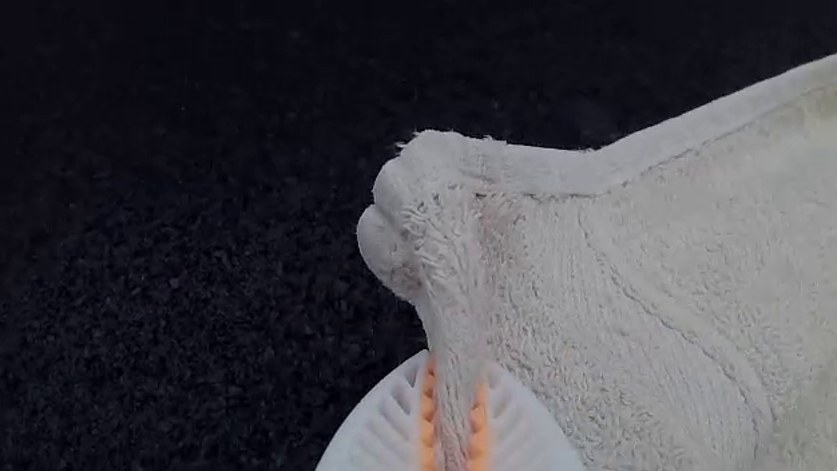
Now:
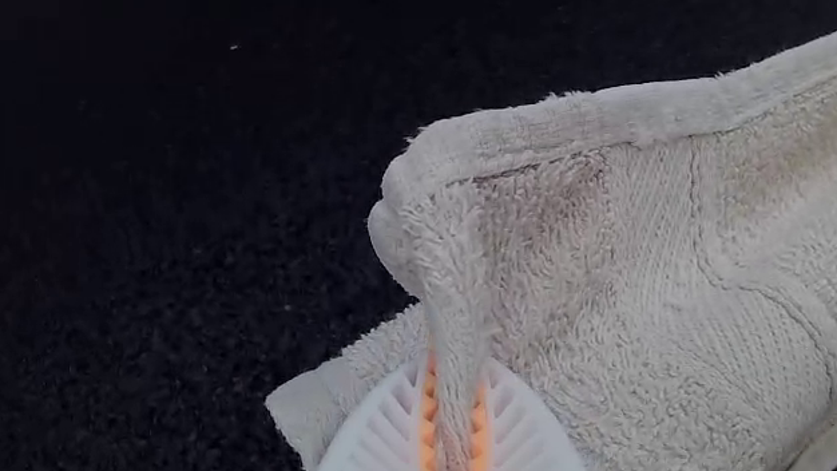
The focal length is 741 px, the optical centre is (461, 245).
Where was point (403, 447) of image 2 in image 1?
moved
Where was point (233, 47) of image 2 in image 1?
hidden
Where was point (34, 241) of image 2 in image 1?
out of view
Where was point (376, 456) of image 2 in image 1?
moved
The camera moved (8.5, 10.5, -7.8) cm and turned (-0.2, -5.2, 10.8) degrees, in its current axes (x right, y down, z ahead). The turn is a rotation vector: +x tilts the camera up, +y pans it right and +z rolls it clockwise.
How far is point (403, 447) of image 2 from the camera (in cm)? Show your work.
Same point in image 1: it moved, so can't triangulate
Depth by eye: about 10.9 cm
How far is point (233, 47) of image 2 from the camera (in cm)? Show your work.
Same point in image 1: hidden, so can't triangulate
Depth by eye: about 22.7 cm
